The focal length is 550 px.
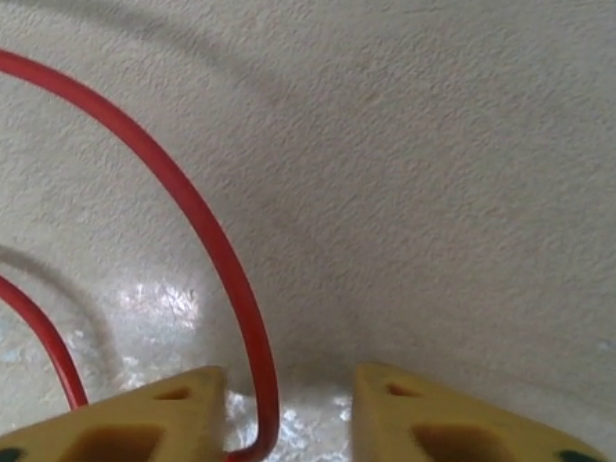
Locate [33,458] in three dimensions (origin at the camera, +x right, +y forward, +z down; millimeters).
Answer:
(-32, 64, 27)

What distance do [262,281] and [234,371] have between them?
19 mm

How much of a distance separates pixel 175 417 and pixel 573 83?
2.78 inches

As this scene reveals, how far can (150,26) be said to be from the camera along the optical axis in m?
0.08

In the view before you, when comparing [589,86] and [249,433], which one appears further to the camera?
[249,433]

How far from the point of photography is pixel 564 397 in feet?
0.30

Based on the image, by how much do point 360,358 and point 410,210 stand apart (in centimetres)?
2.8

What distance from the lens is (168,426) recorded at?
0.236ft

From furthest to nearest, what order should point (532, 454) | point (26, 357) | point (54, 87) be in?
1. point (26, 357)
2. point (54, 87)
3. point (532, 454)

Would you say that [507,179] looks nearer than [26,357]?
Yes

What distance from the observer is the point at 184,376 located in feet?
0.28

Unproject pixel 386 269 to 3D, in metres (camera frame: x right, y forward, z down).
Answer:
(0.013, 0.089, 0.006)

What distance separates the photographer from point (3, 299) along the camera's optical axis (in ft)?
0.34

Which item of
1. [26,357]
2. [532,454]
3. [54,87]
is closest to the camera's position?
[532,454]

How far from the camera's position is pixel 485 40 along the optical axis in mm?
74

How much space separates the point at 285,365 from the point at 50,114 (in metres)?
0.06

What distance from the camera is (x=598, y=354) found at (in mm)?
88

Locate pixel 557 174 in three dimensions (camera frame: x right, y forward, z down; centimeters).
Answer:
(3.6, 7.9, -0.8)

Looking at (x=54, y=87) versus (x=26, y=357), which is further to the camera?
(x=26, y=357)

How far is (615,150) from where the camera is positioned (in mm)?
77

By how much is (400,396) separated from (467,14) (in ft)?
0.18

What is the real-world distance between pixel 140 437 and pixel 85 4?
6.5 centimetres

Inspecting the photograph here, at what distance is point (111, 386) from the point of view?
10.7 centimetres
